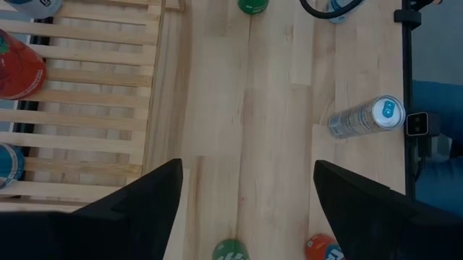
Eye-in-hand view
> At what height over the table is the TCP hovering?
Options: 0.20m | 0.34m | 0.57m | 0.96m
0.34m
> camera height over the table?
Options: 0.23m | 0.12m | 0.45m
0.45m
